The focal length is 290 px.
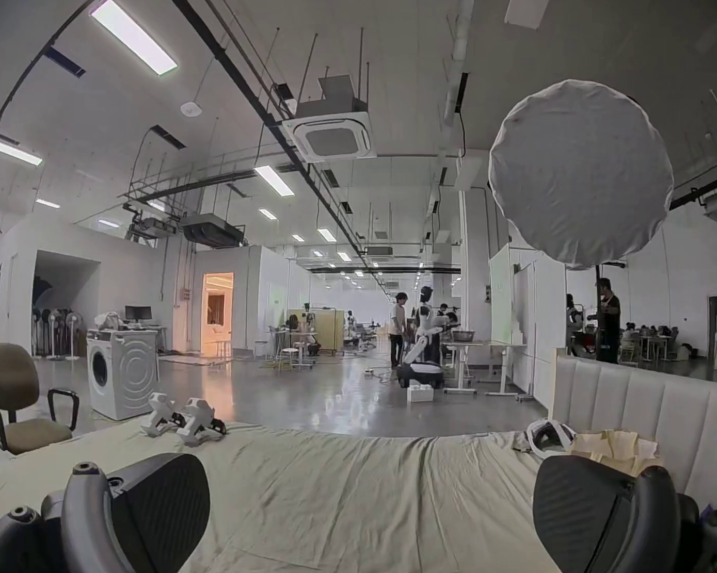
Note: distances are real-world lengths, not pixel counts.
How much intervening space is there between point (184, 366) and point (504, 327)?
6.074m

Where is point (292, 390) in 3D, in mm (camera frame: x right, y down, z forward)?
(-978, 1513, 4062)

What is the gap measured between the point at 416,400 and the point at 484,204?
16.243ft

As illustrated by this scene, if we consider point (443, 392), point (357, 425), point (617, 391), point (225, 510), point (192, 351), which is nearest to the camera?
point (225, 510)

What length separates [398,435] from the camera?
2.368 m

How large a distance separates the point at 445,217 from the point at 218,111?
605.9 cm

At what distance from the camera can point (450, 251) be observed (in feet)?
25.248

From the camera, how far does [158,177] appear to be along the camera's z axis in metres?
6.620

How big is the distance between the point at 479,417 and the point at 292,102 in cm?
605.0

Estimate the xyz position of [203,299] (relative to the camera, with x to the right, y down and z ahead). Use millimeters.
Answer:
(-4317, 279, 7461)

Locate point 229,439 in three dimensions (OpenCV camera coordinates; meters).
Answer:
(-0.534, 0.606, 1.008)

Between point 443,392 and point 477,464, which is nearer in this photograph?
point 477,464

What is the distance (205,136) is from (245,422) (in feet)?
20.459

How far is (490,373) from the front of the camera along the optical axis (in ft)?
15.498

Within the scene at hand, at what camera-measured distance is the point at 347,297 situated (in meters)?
7.945

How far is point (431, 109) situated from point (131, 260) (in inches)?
310.37

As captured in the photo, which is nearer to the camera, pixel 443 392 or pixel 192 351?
pixel 443 392

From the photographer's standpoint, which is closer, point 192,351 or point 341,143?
point 341,143

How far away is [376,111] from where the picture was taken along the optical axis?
5364mm

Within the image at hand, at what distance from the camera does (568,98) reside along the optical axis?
2.575 feet

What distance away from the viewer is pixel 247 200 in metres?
7.997

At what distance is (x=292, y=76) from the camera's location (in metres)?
4.355

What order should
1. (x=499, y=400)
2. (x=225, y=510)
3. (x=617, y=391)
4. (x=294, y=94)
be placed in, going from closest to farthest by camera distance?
1. (x=225, y=510)
2. (x=617, y=391)
3. (x=499, y=400)
4. (x=294, y=94)
